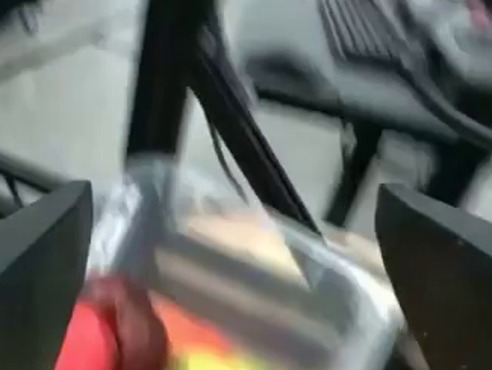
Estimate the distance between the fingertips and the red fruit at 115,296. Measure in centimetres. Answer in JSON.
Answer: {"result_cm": 18.9}
